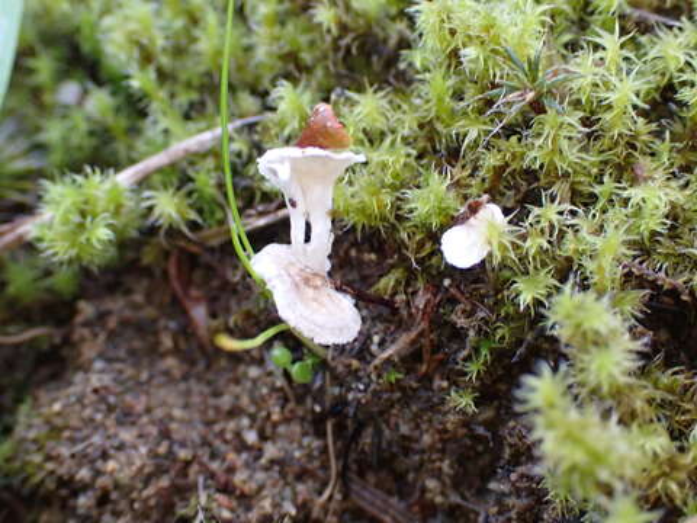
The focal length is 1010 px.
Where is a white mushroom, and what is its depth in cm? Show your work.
Position in the image: (315, 209)
Edges: (310, 337), (315, 108)
Apparent span = sqrt((315 - 310)^2 + (337 - 108)^2) = 229 px
Actual span ≈ 2.5 cm
Distance = focal length * actual span / apparent span = 1010 * 2.5 / 229 = 11.0 cm
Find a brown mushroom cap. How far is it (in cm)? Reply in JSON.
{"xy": [324, 130], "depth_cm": 10.5}
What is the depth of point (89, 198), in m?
0.128
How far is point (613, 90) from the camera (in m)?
0.113
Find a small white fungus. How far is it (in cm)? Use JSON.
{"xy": [471, 237], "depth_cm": 10.8}
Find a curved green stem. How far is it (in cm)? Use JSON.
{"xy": [247, 343], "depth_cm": 10.8}
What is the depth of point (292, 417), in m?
0.124
